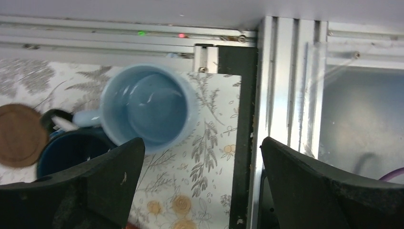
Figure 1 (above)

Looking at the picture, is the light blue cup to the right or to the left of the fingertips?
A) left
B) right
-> A
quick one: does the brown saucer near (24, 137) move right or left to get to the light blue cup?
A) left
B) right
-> B
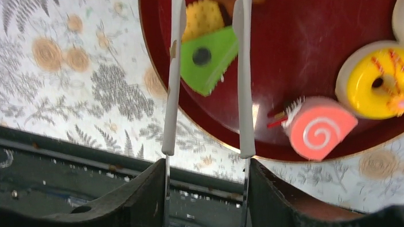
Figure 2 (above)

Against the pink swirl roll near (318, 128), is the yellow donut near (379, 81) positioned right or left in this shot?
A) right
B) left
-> A
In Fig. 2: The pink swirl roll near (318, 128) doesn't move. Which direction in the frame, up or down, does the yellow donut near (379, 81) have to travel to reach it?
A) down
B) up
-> A
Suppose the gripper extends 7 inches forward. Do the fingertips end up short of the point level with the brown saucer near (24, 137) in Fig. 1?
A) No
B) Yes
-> A
